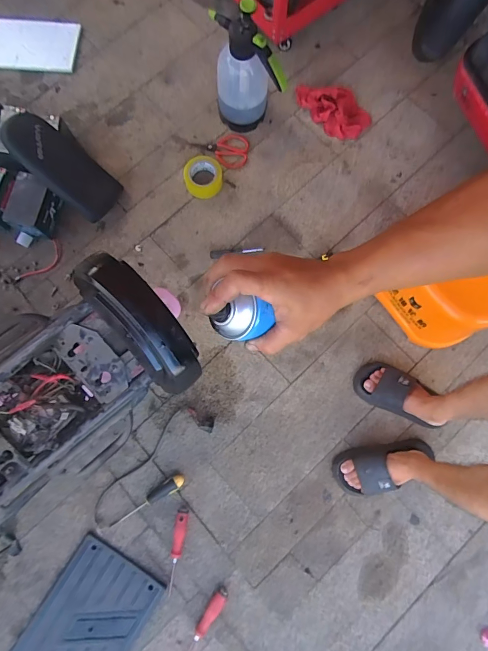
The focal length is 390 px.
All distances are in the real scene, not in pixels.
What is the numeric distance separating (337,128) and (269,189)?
11.02 inches

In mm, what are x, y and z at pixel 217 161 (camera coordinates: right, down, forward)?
(-77, -471, 1124)

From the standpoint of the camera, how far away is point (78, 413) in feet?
1.93

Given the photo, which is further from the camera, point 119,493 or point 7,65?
point 7,65

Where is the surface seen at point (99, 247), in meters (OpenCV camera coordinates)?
(-0.404, -0.217, 1.091)

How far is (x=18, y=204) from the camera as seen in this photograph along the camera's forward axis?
40.24 inches

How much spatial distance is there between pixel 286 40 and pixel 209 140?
366 mm

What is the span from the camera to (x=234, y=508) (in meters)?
1.00

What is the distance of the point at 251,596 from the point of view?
96.7cm

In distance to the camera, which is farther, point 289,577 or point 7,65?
point 7,65

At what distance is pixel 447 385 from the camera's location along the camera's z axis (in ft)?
3.45

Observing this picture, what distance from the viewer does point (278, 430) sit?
103.9cm

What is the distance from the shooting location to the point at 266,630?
956 mm

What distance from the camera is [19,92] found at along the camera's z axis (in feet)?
3.79

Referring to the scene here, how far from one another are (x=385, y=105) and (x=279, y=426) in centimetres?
100.8

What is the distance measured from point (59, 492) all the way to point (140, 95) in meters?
1.14

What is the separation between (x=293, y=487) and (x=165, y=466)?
339 millimetres

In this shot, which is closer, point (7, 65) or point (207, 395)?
point (207, 395)

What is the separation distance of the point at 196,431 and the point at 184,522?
0.724 ft

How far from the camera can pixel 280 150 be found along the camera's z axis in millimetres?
1166

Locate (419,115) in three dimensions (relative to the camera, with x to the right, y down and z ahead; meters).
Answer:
(0.527, -0.631, 1.179)
